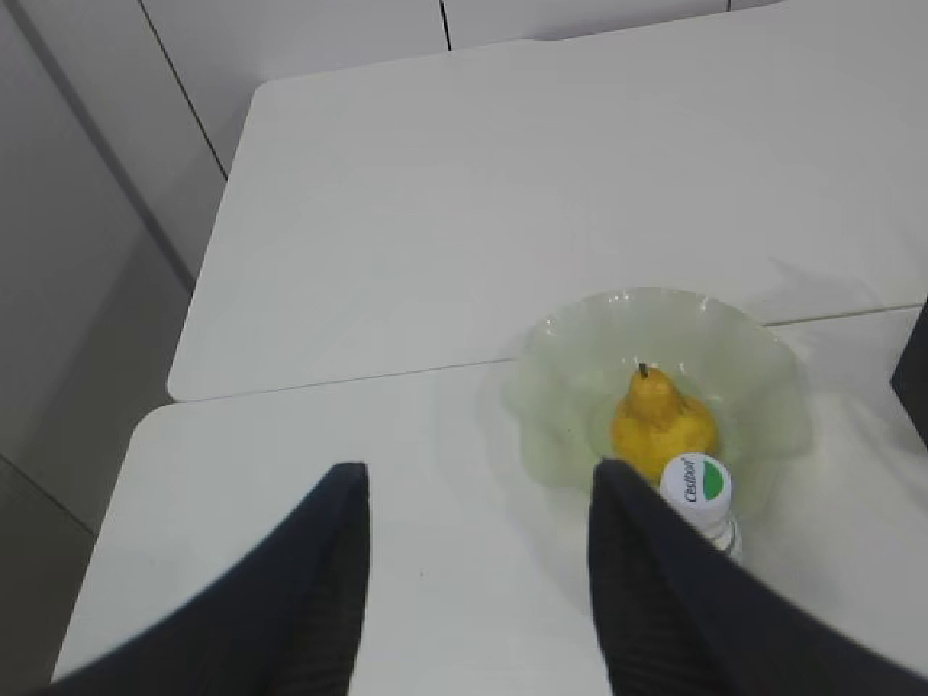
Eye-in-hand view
Does the bottle located at (693, 479) lie closer than 50 centimeters to the tips of the claw? Answer in JSON.
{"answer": true}

